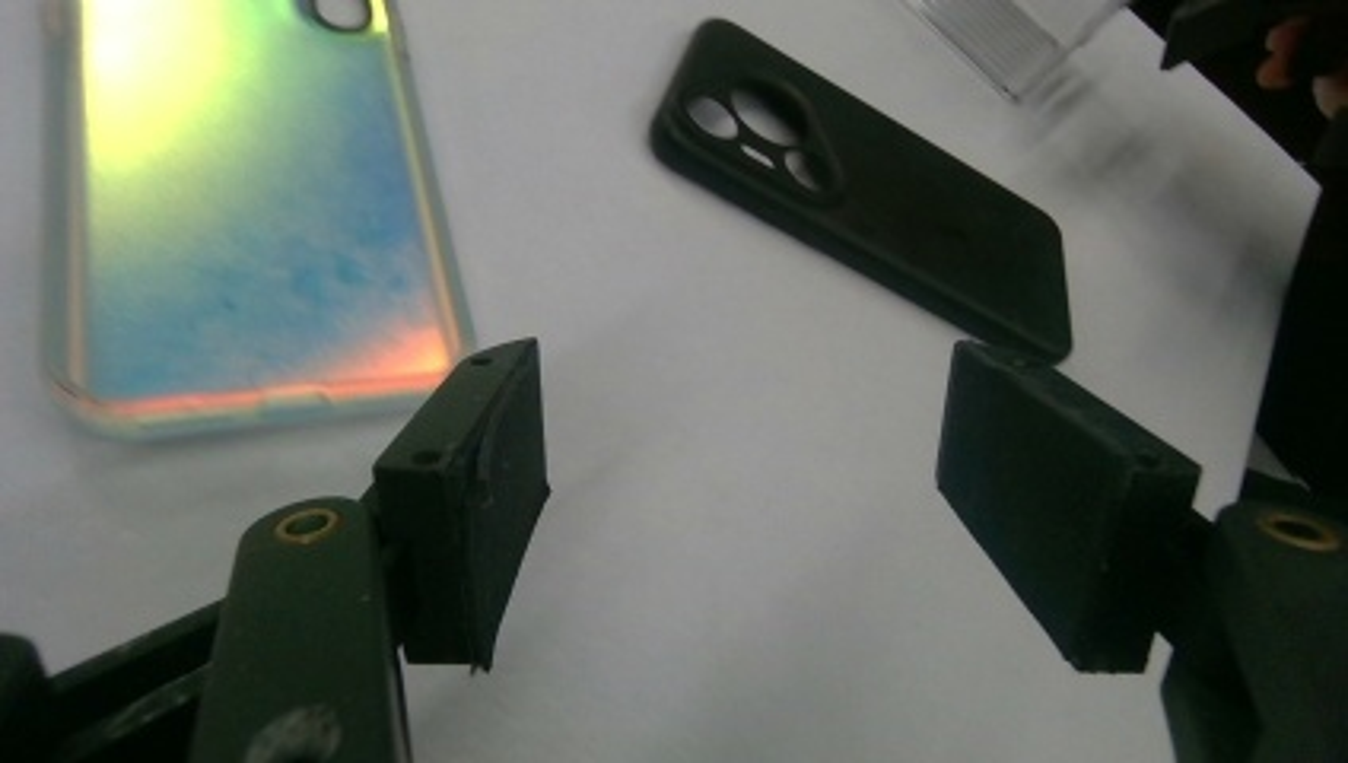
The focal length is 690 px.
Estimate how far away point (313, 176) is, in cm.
16.3
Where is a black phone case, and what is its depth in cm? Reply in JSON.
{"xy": [850, 182], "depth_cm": 22.9}
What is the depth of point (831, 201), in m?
0.217
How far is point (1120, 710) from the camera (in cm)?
18.6
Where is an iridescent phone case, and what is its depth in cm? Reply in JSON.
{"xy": [255, 303], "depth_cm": 14.5}
